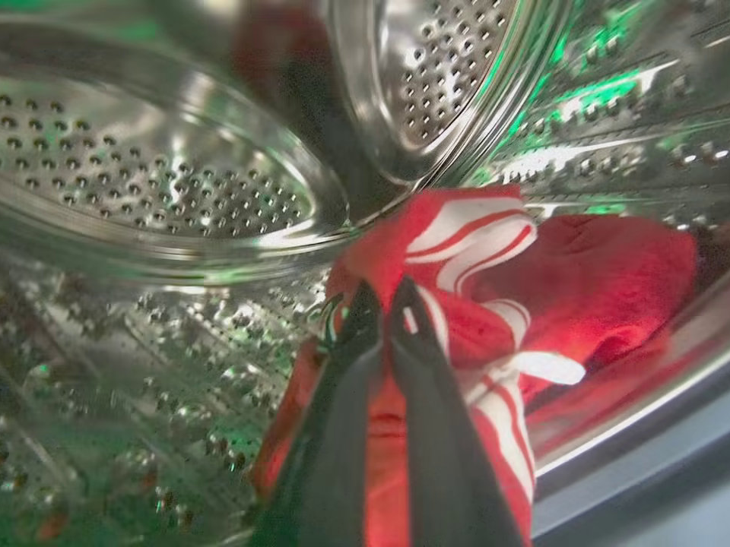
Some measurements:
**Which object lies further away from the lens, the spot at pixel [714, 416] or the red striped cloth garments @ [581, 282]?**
red striped cloth garments @ [581, 282]

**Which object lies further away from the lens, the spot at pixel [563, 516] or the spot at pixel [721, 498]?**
spot at pixel [563, 516]

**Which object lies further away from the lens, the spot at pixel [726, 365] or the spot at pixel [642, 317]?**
spot at pixel [642, 317]

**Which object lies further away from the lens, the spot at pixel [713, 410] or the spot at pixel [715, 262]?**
spot at pixel [715, 262]

